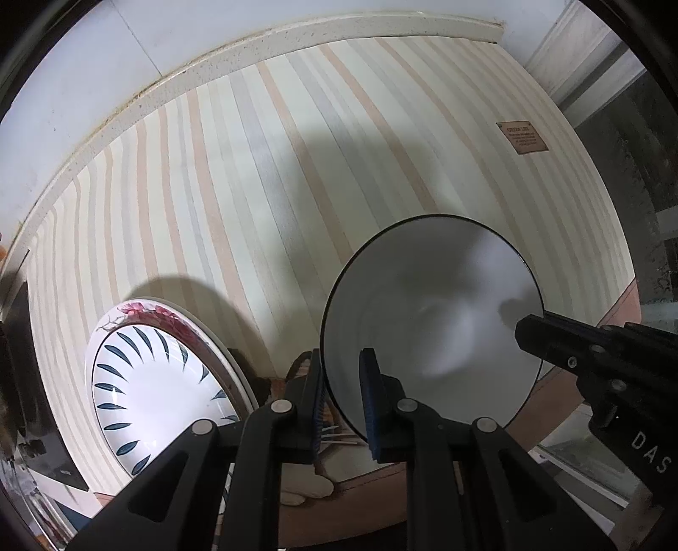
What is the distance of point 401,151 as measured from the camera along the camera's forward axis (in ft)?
0.703

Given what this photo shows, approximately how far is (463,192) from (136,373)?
0.344m

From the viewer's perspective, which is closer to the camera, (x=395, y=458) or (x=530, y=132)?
(x=395, y=458)

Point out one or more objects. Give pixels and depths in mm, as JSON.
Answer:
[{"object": "white bowl", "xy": [432, 314], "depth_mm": 159}, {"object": "patterned plate", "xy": [157, 390], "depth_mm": 172}]

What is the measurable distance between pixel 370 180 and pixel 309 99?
0.396ft

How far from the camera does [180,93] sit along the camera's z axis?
21.3cm

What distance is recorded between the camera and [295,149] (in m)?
0.214

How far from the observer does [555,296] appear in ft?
0.663

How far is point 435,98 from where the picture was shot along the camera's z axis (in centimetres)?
22.3

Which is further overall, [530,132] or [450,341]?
[530,132]

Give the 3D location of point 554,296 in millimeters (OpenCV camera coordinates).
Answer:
(222, 11, 202)

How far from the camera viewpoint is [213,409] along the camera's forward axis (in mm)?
165

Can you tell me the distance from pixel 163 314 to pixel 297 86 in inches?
10.44

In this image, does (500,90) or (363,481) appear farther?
(500,90)

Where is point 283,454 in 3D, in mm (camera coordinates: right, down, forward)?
(-17, 50, 64)

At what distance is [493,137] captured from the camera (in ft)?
0.716

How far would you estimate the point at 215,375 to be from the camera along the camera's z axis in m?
0.150

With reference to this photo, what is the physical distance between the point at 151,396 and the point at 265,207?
0.663ft
